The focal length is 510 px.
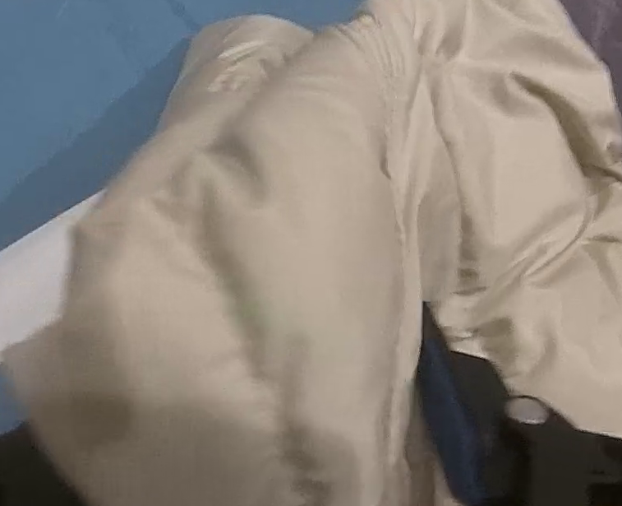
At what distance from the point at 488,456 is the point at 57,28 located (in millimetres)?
189

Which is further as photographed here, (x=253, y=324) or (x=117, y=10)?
(x=117, y=10)

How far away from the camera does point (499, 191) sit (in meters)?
0.144

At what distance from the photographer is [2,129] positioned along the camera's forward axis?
0.458 ft

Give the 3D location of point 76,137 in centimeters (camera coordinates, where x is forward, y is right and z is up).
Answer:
(15.4, -7.9, 3.7)

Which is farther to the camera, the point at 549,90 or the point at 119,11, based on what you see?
the point at 119,11

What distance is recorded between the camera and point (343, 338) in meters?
0.089

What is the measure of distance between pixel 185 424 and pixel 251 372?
0.55 inches

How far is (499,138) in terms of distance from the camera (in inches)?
5.61

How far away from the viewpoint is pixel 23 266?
134 mm

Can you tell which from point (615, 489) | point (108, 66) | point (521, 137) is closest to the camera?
point (615, 489)

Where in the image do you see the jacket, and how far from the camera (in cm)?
(300, 280), 8.8 cm

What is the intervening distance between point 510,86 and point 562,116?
0.027 metres

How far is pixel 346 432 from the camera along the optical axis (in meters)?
0.082

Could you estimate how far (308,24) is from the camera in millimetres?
227

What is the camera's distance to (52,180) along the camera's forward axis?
0.478 ft

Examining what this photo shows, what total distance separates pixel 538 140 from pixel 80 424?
14.8cm

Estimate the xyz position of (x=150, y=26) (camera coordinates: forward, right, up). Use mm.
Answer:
(180, -64, 89)
